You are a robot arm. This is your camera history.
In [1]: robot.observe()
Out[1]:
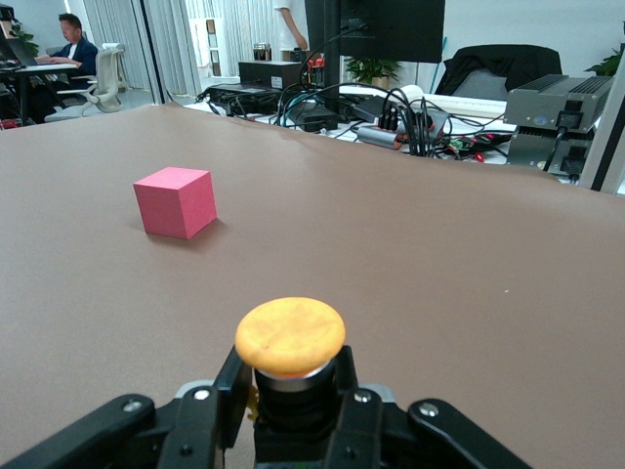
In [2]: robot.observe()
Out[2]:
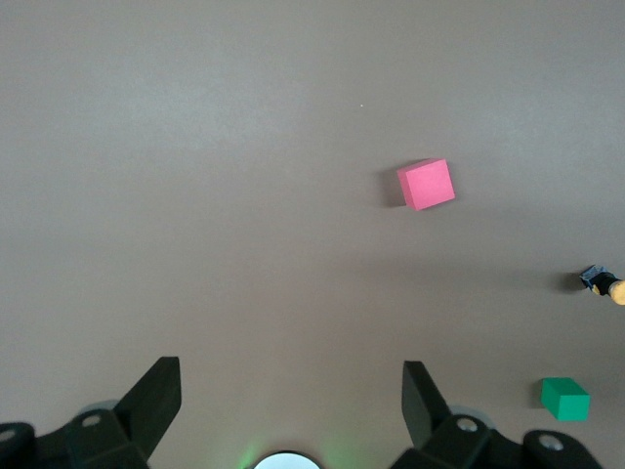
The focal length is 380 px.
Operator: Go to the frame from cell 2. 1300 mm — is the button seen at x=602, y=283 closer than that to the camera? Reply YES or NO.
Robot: YES
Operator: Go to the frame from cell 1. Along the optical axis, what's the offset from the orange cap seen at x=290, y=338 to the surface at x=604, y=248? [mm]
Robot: about 247 mm
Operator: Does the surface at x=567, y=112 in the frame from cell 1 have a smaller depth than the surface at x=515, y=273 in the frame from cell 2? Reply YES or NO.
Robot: YES
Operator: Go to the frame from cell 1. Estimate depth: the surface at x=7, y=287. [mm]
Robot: about 339 mm
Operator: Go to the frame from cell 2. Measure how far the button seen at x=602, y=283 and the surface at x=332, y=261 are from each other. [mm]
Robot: about 424 mm
